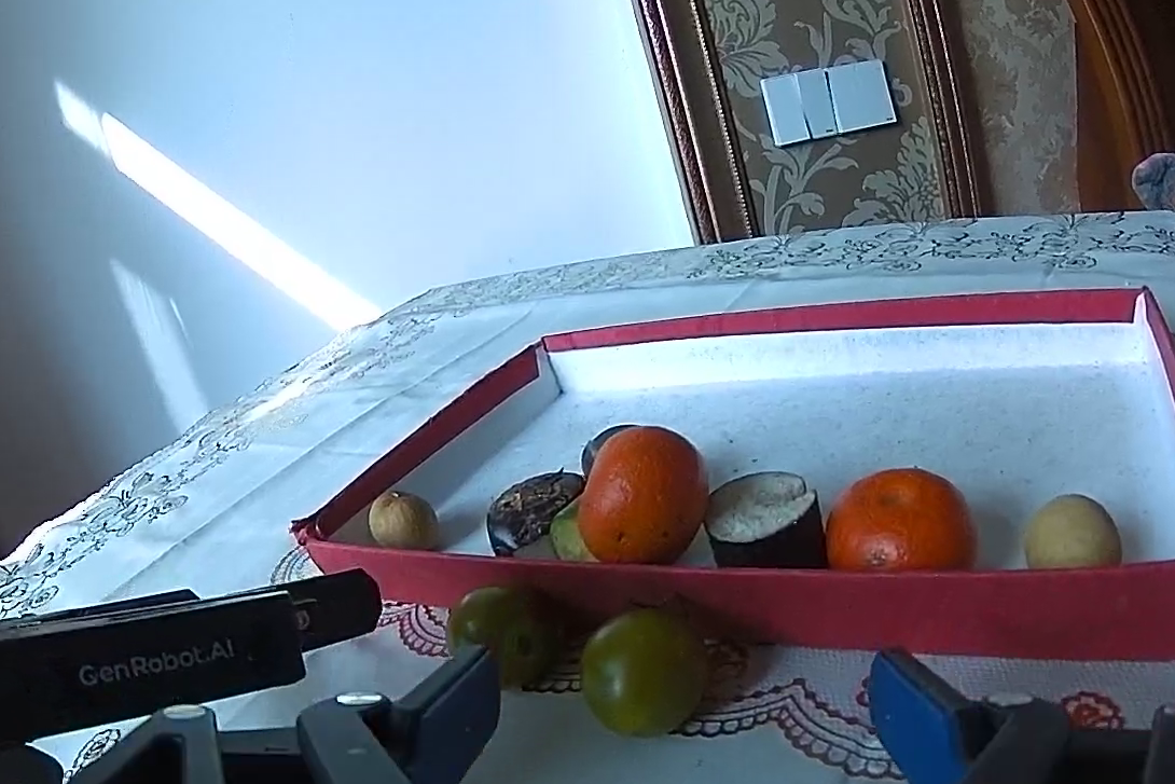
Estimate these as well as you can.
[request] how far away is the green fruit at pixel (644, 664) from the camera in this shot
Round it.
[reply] Somewhere near 8 inches.
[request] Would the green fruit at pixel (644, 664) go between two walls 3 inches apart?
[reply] Yes
